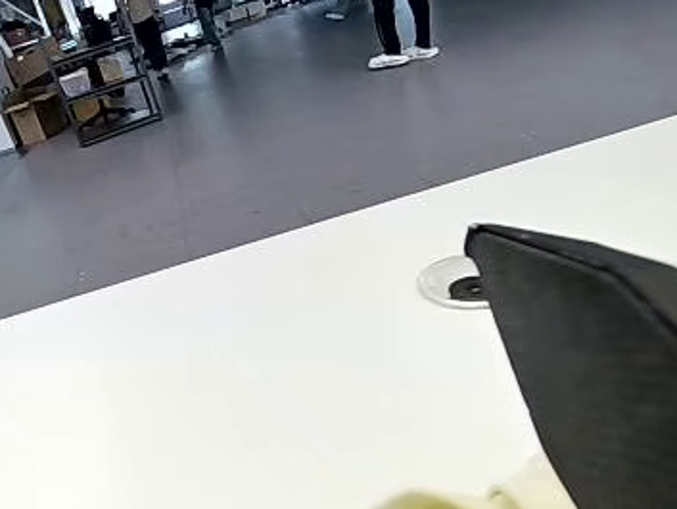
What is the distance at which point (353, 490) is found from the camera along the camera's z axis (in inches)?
10.54

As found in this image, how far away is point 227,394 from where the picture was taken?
350 millimetres

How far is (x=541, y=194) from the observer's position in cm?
49.8

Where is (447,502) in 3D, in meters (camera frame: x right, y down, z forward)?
(0.043, 0.100, 0.251)

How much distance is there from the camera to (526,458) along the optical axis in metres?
0.269

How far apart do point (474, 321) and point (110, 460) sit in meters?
0.228

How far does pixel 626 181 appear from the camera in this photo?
0.486 meters

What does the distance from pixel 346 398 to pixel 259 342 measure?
88 millimetres

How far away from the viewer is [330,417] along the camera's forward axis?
31.7 centimetres

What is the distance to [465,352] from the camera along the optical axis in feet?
1.137

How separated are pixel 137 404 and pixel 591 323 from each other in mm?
335

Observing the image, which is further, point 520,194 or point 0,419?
point 520,194

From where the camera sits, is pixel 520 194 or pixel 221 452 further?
pixel 520 194

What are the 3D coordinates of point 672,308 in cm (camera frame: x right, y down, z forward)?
(3.3, 0.5, 6.6)

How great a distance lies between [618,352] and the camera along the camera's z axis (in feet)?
0.230

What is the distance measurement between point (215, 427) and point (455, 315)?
161 mm

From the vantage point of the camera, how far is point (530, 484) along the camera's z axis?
0.255 meters

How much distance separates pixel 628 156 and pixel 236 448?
0.402 metres

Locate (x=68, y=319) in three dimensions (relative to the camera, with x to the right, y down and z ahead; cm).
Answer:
(-23.6, 5.8, 47.7)

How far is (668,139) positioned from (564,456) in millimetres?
528
